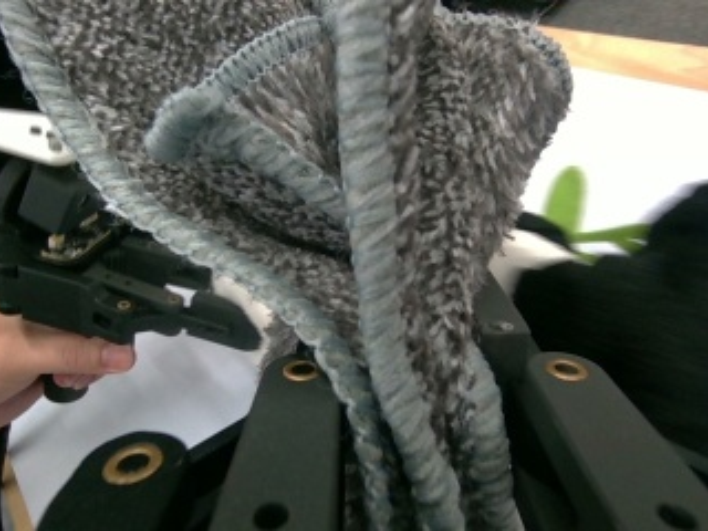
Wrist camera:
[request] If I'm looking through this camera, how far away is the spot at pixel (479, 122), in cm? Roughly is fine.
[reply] 8 cm
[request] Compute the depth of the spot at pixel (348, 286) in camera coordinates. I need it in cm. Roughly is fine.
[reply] 8 cm
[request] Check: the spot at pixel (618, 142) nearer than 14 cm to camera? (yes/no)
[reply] no
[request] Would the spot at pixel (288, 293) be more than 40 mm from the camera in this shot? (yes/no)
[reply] yes
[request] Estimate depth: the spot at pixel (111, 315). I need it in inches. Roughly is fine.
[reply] 9 in
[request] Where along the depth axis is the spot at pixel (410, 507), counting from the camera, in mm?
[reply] 71 mm
